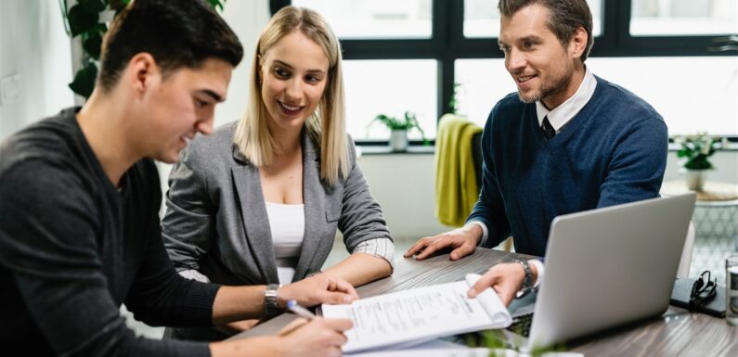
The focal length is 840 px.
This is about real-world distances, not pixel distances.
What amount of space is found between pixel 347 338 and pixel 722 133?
420cm

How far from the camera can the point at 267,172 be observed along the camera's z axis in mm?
1831

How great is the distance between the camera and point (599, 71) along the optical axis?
15.8 ft

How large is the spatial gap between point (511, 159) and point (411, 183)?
2.63m

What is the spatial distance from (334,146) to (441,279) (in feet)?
1.28

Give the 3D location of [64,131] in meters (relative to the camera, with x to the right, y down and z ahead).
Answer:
(-0.42, -0.07, 1.17)

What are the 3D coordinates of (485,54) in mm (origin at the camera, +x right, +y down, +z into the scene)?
(646, -692, 4680)

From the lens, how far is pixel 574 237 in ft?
4.19

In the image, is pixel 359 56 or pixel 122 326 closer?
pixel 122 326

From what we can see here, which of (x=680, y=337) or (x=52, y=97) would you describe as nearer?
(x=680, y=337)

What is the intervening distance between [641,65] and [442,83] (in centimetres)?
115

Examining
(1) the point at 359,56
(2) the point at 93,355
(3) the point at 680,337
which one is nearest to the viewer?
(2) the point at 93,355

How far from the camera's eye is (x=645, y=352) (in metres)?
1.37

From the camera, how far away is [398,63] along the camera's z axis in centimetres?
477

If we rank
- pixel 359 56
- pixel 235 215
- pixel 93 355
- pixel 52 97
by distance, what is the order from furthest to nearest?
pixel 359 56 → pixel 52 97 → pixel 235 215 → pixel 93 355

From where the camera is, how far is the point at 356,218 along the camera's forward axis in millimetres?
1878

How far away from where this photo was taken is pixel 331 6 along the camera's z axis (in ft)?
15.5

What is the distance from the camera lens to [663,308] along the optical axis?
4.99 feet

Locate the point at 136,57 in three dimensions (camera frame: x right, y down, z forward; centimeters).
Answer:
(-33, -17, 118)

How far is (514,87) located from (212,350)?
147 inches

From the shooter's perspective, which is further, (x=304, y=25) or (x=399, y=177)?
(x=399, y=177)

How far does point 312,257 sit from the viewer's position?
5.97ft

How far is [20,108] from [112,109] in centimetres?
184
